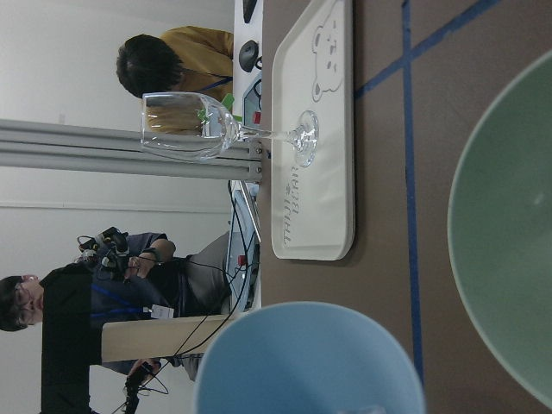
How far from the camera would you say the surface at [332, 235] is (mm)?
Its depth is about 427 millimeters.
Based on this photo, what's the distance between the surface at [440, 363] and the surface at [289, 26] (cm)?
Roughly 49.3 centimeters.
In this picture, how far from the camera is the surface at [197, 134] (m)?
It's about 0.437 meters away.
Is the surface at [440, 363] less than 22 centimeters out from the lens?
No
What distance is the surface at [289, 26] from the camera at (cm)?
That's 58.4 centimeters.
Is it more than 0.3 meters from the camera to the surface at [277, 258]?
Yes
